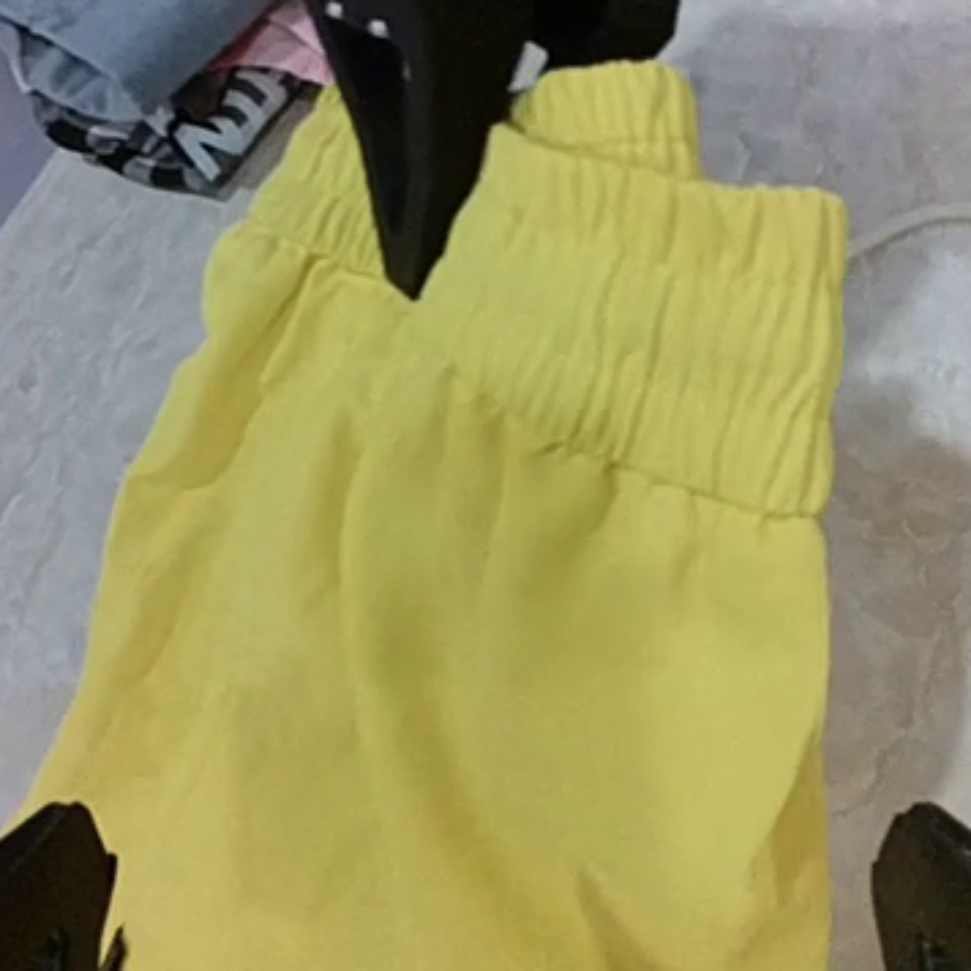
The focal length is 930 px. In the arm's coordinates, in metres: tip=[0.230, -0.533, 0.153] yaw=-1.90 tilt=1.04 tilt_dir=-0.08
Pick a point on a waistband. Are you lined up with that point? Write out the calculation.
Waistband: pixel (631, 328)
Going straight down, the gripper lands at: (713, 887)
Error right in the image: about 0.016 m (measured in the arm's xy plane; from this camera angle, the point appears left of the landing spot)
Error up in the image: about 0.080 m
Image right, in the arm's axes = (cos(yaw), sin(yaw)) = (cos(-1.90), sin(-1.90)) = (-0.323, -0.946)
Image up, in the arm's axes = (-sin(yaw), cos(yaw)) = (0.946, -0.323)
Move = error right * image right + error up * image up = 0.016 * (-0.323, -0.946) + 0.080 * (0.946, -0.323) = (0.071, -0.041) m
Goal = tip + move = (0.230, -0.533) + (0.071, -0.041) = (0.301, -0.574) m
Length of the move = sqrt(0.071^2 + (-0.041)^2) = 0.082 m
Lined up (within 0.02 m)? 0.082 >= 0.02, so no
